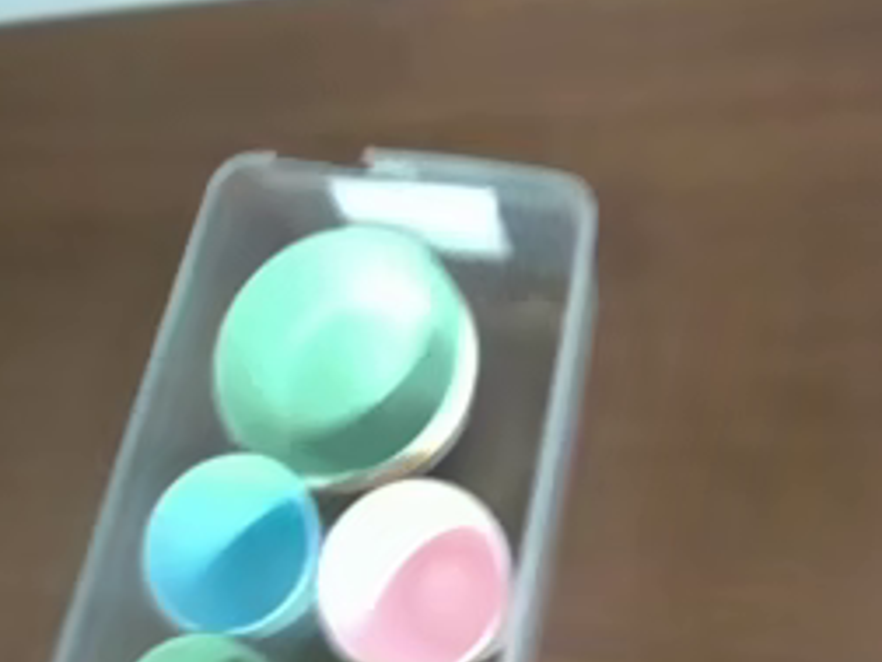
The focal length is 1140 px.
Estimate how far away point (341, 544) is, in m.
0.456
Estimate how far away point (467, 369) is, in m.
0.495
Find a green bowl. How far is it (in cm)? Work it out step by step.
Position in the image: (348, 331)
Opposite edges: (344, 229), (344, 488)
Size in pixels = 488 − 229 = 259 px
Real size ≈ 12.2 cm
Depth = focal length × real size ÷ size in pixels = 1140 × 12.2 ÷ 259 = 53.7 cm
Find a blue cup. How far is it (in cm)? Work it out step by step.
Position in the image: (229, 541)
Opposite edges: (232, 457), (232, 632)
Size in pixels = 632 − 457 = 175 px
Real size ≈ 7.3 cm
Depth = focal length × real size ÷ size in pixels = 1140 × 7.3 ÷ 175 = 47.6 cm
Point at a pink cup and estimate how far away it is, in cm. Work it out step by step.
Position in the image: (418, 562)
Opposite edges: (316, 581), (509, 581)
Size in pixels = 509 − 316 = 193 px
Real size ≈ 7.7 cm
Depth = focal length × real size ÷ size in pixels = 1140 × 7.7 ÷ 193 = 45.5 cm
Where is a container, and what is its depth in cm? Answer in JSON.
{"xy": [495, 211], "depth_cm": 52.2}
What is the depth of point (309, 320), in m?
0.563
